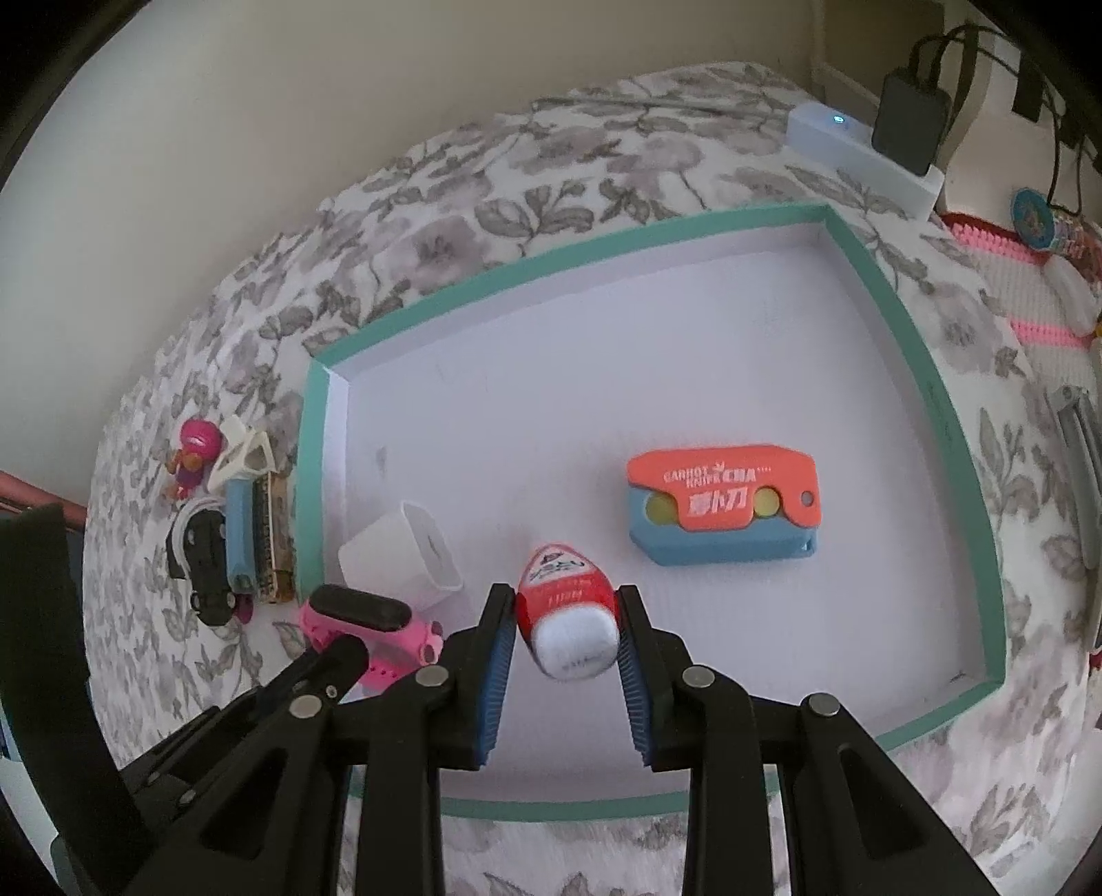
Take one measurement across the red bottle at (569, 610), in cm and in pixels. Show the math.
Real size ≈ 2.6 cm
Edges: (516, 616), (616, 606)
Size in the image = √((616 − 516)² + (616 − 606)²) = 100 px
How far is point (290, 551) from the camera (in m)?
0.217
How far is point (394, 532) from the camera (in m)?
0.162
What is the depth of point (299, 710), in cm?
6.3
